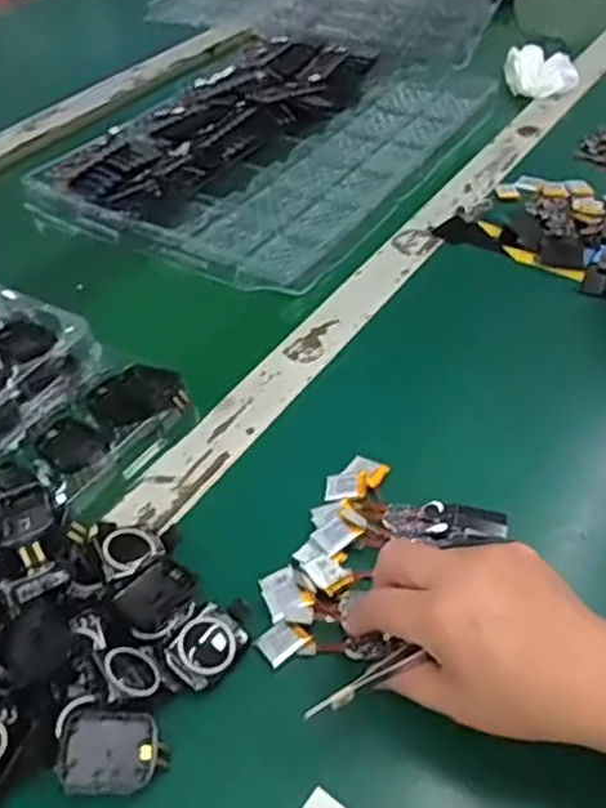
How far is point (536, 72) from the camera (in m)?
0.808
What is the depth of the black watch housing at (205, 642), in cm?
37.8
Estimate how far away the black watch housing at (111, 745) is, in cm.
33.4
